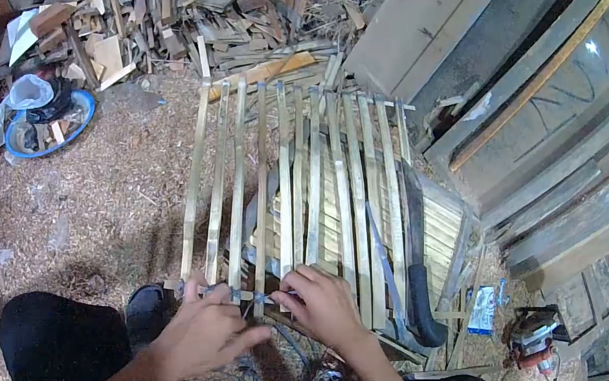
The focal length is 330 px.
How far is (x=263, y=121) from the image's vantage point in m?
0.65

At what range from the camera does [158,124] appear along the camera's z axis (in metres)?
1.05

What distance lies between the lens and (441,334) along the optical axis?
1.534ft

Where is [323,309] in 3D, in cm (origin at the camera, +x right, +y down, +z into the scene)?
(2.6, 14.5, 38.3)

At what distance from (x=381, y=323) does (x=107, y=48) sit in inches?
52.84

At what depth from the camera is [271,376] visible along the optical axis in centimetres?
70.3

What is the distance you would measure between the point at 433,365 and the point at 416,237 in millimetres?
526

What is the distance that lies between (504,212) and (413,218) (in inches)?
26.93

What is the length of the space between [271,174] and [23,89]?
0.97 metres

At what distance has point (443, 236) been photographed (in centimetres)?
59.5

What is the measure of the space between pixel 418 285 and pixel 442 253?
0.367 feet

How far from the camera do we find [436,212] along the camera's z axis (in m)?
0.62

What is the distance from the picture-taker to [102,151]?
37.84 inches

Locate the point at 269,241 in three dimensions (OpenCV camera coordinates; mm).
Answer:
(-57, 82, 524)

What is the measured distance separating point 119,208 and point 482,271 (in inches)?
47.15

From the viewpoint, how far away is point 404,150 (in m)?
0.66

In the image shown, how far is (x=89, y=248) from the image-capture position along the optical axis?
766mm

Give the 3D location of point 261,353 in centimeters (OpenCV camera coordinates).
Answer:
(-9.8, 39.8, 72.2)
